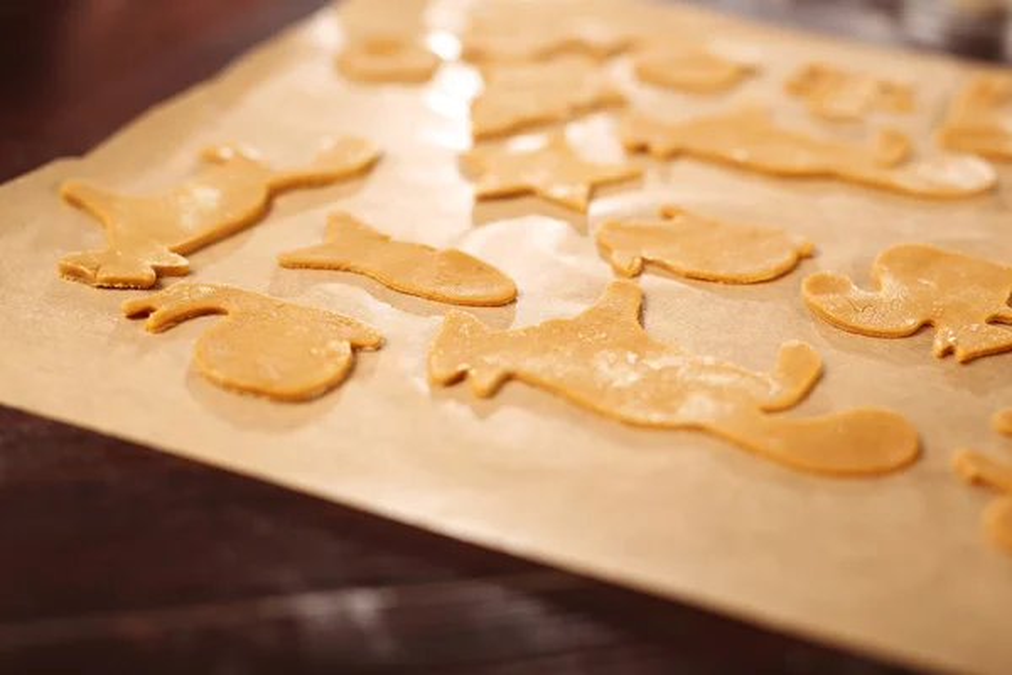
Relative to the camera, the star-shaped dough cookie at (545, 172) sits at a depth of 0.51 metres.
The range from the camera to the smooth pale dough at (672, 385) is 0.41 metres.
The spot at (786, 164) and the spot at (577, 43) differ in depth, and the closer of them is the spot at (786, 164).
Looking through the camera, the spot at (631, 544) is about 0.37 metres away.
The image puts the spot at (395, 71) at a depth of 0.58 metres.
